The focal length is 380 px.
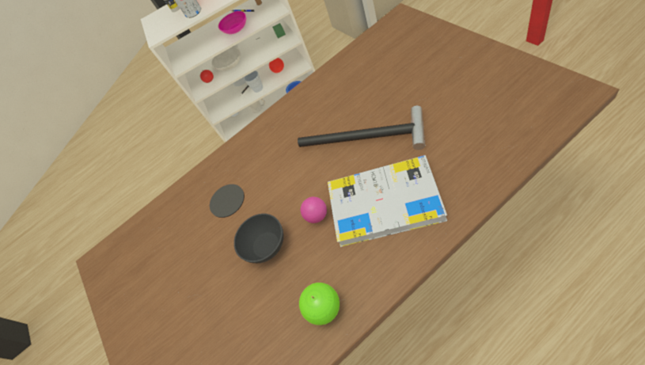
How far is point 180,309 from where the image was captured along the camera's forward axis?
0.820m

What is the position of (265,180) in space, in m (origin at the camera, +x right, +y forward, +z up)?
(-0.141, 0.943, 0.004)

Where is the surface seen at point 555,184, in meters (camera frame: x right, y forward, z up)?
(0.952, 1.566, -0.006)

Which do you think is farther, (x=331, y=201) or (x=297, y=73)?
(x=297, y=73)

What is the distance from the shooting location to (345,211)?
2.632 ft

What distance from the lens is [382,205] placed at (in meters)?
0.784

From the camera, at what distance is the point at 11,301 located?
2082 millimetres

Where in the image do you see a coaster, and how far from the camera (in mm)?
(226, 200), 940 mm

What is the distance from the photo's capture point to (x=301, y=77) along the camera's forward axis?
2.124 metres

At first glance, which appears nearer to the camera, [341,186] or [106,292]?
[341,186]

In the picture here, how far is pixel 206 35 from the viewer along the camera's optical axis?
5.691 ft

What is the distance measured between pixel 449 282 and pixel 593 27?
1536 mm

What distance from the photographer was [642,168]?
4.925ft

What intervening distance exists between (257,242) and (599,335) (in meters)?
1.187

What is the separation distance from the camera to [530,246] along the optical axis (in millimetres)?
1464

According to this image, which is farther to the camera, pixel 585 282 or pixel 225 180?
pixel 585 282

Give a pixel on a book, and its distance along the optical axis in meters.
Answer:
(385,201), 0.787 meters

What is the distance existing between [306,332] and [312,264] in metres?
0.135

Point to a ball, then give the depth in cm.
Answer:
[313, 210], 79.5 cm

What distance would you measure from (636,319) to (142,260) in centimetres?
151.9

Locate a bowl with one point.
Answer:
(259, 238)
